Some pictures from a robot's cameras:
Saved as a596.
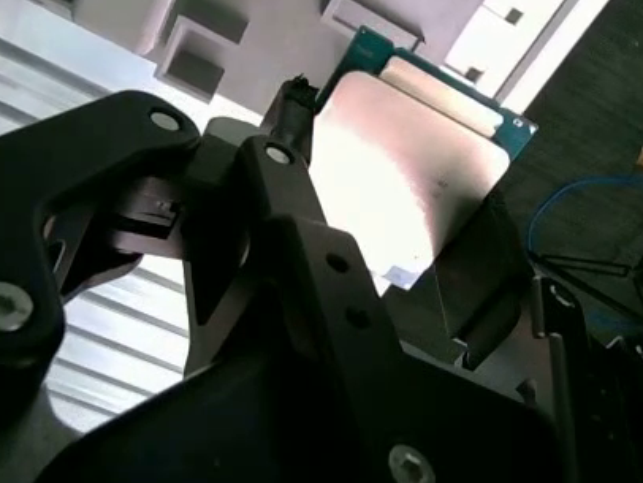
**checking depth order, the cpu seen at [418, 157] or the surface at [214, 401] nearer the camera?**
The surface at [214, 401]

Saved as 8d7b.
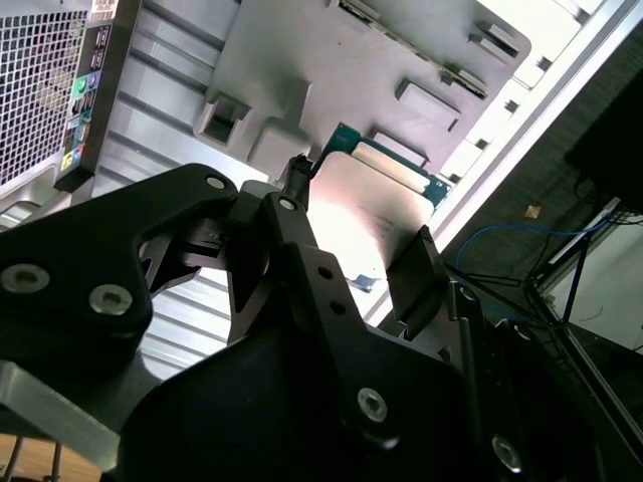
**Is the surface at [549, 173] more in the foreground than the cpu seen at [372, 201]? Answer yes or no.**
No

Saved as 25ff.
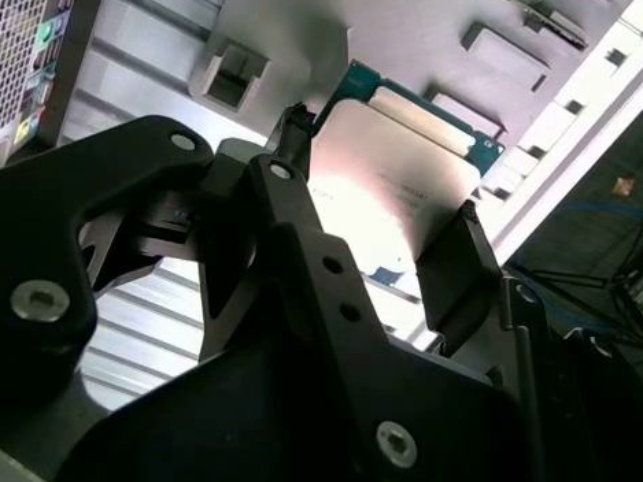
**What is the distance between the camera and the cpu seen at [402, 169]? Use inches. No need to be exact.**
6 inches

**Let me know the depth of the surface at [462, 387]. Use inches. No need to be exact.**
3 inches

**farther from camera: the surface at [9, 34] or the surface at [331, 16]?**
The surface at [331, 16]

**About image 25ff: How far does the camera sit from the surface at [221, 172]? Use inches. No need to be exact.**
4 inches

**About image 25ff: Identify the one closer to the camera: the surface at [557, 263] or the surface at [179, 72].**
The surface at [179, 72]

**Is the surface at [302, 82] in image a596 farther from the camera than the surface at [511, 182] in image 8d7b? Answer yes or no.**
No

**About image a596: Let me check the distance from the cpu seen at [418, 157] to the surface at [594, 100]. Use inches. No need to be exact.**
49 inches

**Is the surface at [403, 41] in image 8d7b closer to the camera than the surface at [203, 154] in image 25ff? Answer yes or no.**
No

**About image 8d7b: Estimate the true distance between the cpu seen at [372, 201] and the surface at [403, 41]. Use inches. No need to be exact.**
9 inches

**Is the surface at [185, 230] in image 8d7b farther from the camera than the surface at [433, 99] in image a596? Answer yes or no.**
No

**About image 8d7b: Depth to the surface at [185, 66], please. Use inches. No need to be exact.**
13 inches

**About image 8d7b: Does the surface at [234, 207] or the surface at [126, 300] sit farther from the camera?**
The surface at [234, 207]

